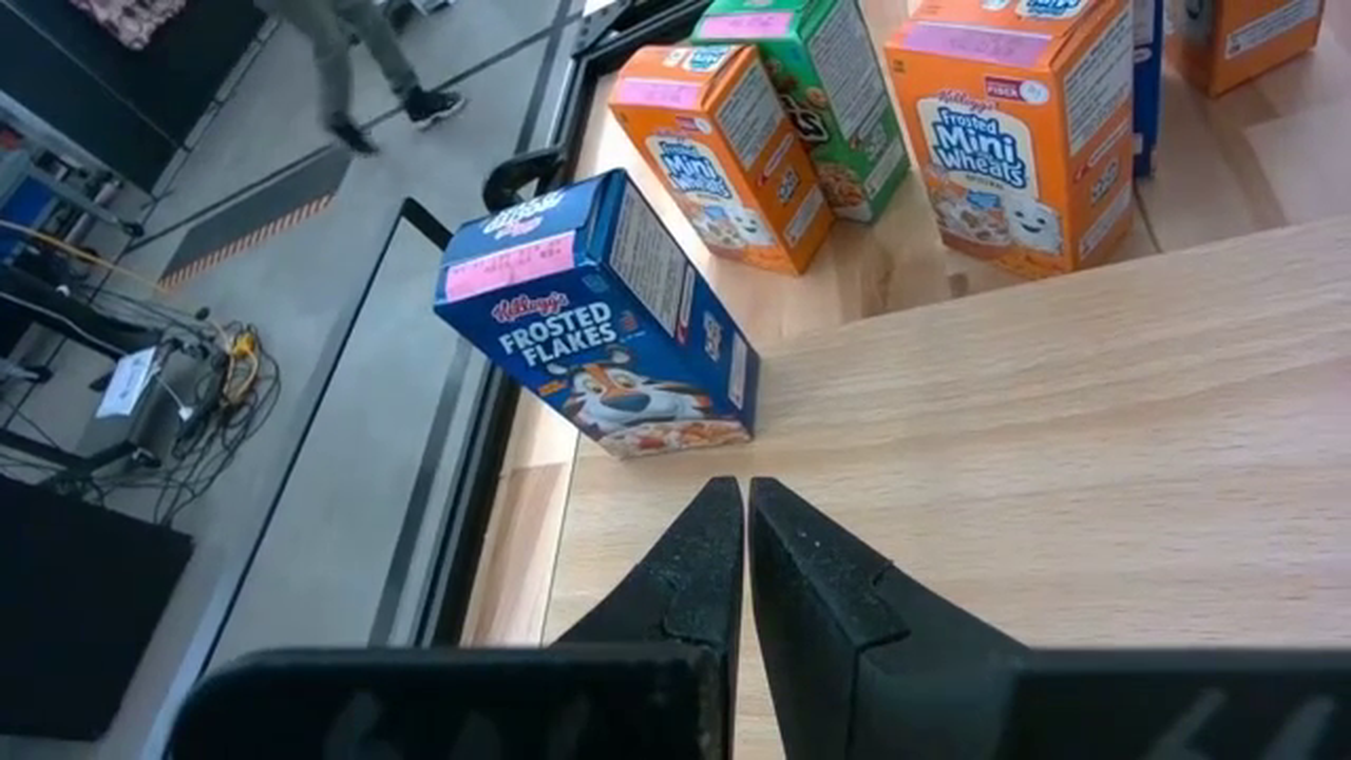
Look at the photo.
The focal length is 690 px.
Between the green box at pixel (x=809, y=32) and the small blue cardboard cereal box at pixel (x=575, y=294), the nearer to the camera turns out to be the small blue cardboard cereal box.
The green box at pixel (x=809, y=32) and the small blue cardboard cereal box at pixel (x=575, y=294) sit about 17.0 centimeters from each other.
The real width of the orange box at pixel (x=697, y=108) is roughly 7.4 centimeters.
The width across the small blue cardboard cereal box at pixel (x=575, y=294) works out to 7.9 centimeters.
